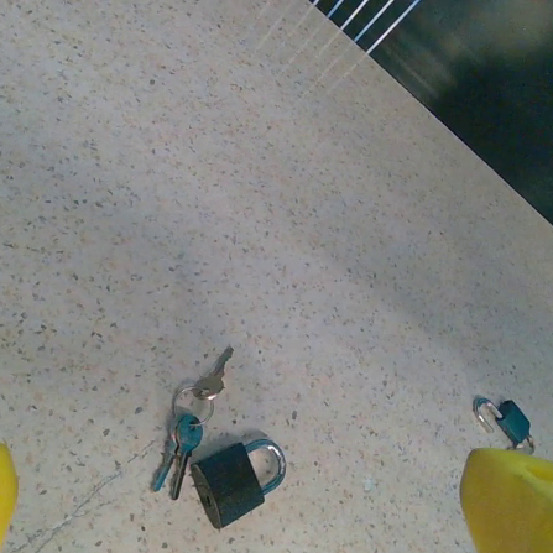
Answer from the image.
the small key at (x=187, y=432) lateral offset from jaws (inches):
left: 1.0
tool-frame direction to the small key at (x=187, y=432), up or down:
down
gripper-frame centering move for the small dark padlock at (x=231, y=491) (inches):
left: 0.1; down: 4.5
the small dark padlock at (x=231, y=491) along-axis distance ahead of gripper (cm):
9.5
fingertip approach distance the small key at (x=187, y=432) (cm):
11.3
